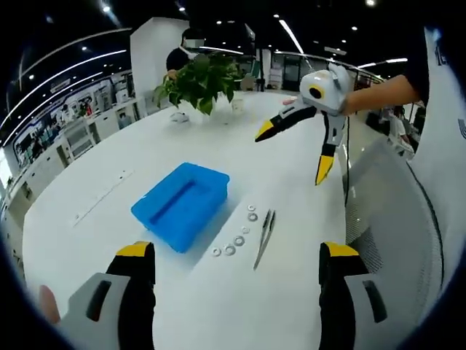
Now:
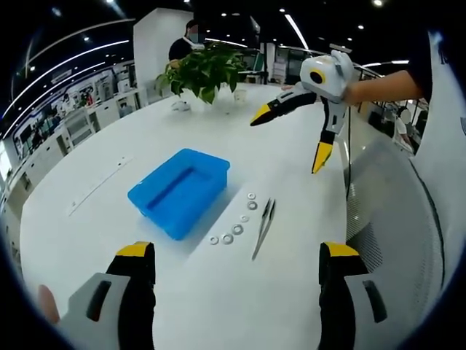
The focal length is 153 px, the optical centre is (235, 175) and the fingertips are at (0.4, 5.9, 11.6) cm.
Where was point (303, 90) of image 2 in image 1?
[304, 105]
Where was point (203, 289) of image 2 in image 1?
[207, 298]
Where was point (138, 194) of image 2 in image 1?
[141, 208]
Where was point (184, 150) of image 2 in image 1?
[184, 164]
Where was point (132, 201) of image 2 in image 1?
[136, 215]
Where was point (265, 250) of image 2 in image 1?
[267, 259]
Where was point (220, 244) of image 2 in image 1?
[222, 256]
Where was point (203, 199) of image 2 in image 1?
[204, 212]
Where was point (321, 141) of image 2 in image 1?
[322, 154]
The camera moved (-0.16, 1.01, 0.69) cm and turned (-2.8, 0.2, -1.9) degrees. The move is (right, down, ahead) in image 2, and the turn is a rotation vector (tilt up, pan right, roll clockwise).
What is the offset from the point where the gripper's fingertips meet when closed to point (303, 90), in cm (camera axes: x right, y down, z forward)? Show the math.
Same point in image 1: (304, 105)
Lens distortion: too large to triangulate
Estimated depth ≈ 22.2 cm
Right of the camera ≈ 12.1 cm
Down from the camera ≈ -14.9 cm
From the fingertips = (right, down, depth) − fingertips = (12.1, -14.9, 22.2) − (0.4, 5.9, 11.6) = (11.7, -20.8, 10.6) cm
Is that point where the fingertips would close? no
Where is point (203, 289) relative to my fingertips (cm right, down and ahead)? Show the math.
Same point in image 1: (207, 298)
Lens distortion: too large to triangulate
Estimated depth ≈ 16.1 cm
Right of the camera ≈ -4.3 cm
Down from the camera ≈ 15.3 cm
From the fingertips = (right, down, depth) − fingertips = (-4.3, 15.3, 16.1) − (0.4, 5.9, 11.6) = (-4.7, 9.4, 4.5) cm
Is that point where the fingertips would close? no
